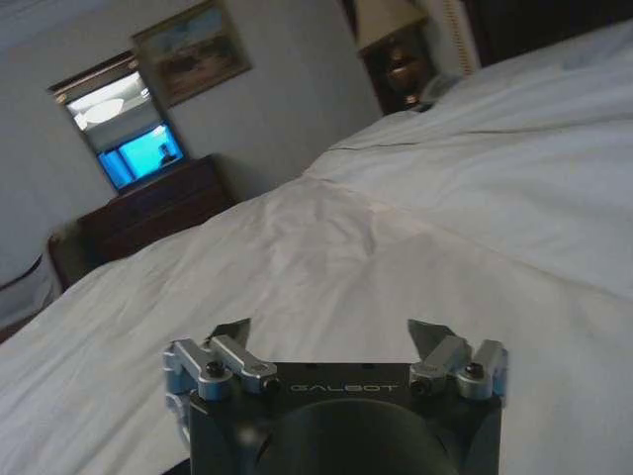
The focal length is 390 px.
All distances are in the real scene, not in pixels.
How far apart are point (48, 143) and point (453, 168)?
3.558m

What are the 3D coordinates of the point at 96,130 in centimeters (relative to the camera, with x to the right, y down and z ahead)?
(-176.6, -90.4, 314.7)

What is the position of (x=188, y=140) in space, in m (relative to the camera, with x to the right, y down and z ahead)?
(-1.060, -0.861, 3.312)

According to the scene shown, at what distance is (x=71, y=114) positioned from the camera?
3094mm

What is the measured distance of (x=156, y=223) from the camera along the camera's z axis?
117.25 inches

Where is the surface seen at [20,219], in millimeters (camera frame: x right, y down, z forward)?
(-2452, -178, 3223)

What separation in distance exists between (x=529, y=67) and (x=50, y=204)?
11.586ft

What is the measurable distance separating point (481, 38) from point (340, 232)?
61.09 inches

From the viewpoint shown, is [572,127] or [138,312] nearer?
[572,127]

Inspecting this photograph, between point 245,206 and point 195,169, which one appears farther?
point 195,169

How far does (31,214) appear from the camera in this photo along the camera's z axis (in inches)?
127.15

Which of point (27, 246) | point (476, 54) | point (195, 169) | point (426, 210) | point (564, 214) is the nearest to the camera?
point (564, 214)

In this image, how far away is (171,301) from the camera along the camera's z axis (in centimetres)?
78.7

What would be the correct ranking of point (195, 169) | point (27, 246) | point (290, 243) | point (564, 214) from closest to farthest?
point (564, 214) < point (290, 243) < point (195, 169) < point (27, 246)

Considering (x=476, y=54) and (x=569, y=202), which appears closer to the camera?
(x=569, y=202)

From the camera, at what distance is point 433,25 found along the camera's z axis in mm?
2155

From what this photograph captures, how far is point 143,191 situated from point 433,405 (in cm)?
310.7

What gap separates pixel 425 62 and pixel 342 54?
1.244 meters

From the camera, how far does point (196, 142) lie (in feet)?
10.917

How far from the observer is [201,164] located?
292.8 cm

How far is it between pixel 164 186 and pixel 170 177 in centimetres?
8.2

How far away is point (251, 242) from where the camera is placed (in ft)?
3.012

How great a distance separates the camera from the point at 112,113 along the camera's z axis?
3.141 meters
